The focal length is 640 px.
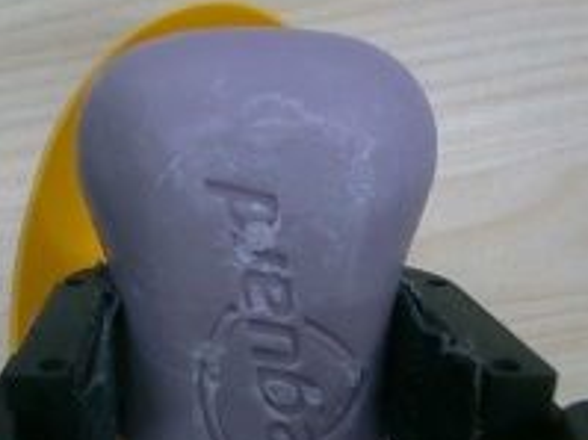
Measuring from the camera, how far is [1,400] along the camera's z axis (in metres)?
0.07

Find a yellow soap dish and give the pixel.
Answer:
(66,193)

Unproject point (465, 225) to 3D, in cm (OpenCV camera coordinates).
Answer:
(5.1, 0.2, 20.5)

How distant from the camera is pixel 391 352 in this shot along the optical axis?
91 millimetres

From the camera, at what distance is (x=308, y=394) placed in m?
0.08

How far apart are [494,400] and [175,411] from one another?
3.7 centimetres

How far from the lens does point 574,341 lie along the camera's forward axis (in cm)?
20.5

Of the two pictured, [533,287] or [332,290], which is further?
[533,287]

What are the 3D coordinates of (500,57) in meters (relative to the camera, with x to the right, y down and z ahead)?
(0.065, -0.051, 0.222)

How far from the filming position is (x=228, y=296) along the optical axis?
0.08 metres

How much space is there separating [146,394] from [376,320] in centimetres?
3.2

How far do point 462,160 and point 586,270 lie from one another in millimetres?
51

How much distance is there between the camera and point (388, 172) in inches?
3.23

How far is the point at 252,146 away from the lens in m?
0.08

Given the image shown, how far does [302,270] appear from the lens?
0.08m

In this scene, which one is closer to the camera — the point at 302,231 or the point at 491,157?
the point at 302,231

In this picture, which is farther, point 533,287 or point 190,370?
point 533,287

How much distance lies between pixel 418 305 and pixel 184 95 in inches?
1.65
